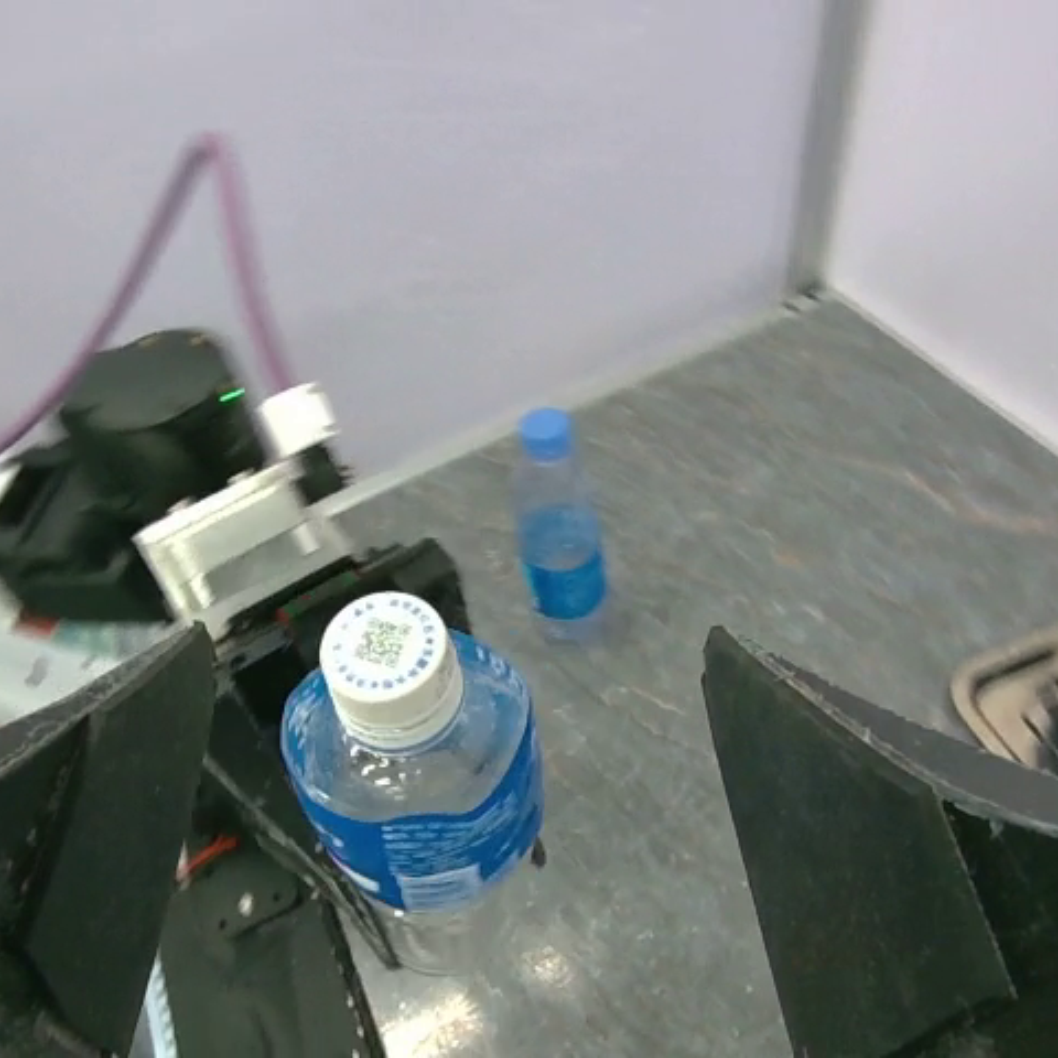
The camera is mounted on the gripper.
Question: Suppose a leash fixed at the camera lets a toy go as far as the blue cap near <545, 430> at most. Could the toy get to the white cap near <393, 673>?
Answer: yes

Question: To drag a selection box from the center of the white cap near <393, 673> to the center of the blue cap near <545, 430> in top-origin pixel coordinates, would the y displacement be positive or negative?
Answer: negative

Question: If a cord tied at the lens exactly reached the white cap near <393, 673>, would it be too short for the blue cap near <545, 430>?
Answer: yes

